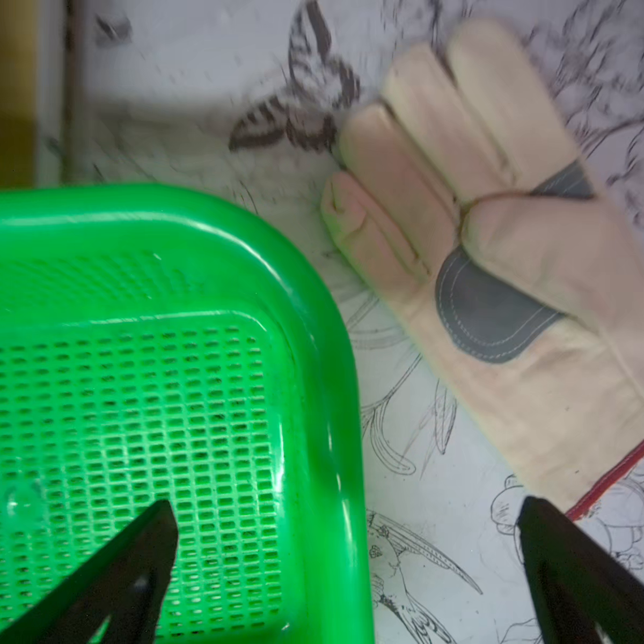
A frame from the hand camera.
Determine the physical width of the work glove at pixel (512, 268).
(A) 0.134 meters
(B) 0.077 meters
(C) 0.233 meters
A

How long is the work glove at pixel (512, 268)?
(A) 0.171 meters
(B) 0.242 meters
B

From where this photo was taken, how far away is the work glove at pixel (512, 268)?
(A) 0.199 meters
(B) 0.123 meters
A

